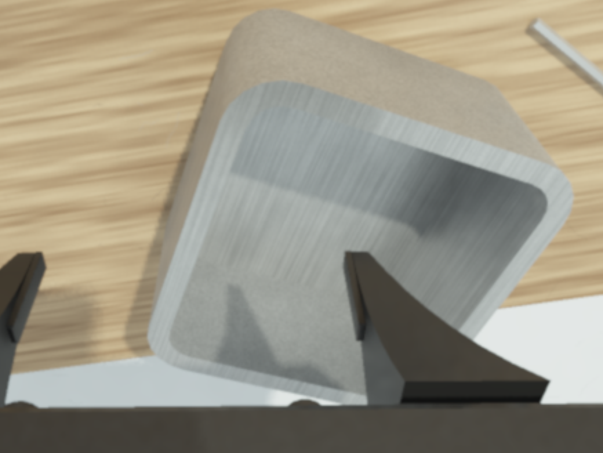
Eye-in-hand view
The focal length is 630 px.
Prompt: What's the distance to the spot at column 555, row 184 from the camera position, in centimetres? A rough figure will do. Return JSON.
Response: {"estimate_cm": 16}

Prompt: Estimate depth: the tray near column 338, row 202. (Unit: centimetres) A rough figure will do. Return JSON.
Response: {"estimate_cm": 21}

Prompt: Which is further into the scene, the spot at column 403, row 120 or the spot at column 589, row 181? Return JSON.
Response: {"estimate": "spot at column 589, row 181"}

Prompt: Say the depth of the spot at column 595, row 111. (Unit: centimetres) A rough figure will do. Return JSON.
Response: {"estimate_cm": 20}

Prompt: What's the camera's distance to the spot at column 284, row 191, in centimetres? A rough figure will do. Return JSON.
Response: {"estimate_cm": 21}

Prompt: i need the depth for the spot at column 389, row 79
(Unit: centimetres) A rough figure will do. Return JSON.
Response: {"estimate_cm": 16}

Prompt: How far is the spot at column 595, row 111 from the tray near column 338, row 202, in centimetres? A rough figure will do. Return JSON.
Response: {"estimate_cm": 8}

